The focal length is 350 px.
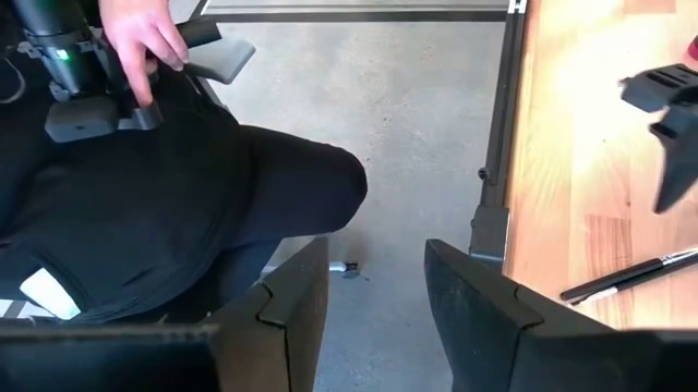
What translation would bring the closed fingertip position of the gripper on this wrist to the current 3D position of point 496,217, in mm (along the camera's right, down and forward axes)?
(107, 0, 168)

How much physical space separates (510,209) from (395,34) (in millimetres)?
1535

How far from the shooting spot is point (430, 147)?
4.437 feet

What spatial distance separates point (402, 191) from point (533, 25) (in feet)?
2.937

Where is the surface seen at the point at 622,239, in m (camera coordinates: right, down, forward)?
(0.236, 0.039, 0.301)

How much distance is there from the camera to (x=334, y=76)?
1631mm

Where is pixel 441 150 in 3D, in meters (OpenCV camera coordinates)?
(0.353, -0.162, 1.336)

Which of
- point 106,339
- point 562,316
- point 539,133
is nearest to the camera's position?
point 106,339

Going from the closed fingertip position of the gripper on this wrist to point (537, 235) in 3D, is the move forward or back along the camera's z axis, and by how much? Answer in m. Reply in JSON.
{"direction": "forward", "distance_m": 0.209}

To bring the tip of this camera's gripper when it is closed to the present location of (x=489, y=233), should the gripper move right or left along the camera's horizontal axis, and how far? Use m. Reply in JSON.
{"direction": "right", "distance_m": 0.099}

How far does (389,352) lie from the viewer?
1069 mm

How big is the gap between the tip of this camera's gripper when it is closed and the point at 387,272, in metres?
1.104

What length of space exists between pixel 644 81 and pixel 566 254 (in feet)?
0.479

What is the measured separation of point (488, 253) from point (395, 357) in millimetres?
910

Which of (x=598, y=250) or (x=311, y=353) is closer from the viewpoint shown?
(x=311, y=353)

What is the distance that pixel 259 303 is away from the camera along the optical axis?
6.5 centimetres

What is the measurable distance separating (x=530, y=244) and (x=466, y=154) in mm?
1042

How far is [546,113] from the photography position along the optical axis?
370 millimetres

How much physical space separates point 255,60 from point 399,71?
0.757m

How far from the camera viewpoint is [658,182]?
315mm

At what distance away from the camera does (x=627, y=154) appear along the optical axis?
0.332 meters

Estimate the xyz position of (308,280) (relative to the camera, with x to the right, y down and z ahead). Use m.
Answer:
(-0.008, 0.019, 0.076)

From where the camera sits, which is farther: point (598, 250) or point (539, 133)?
point (539, 133)

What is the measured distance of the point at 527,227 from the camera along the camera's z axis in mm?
324

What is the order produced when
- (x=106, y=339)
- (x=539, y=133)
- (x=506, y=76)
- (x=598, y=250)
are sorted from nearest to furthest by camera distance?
1. (x=106, y=339)
2. (x=598, y=250)
3. (x=539, y=133)
4. (x=506, y=76)

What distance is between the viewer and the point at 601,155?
0.337m

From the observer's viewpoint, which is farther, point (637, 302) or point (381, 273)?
point (381, 273)
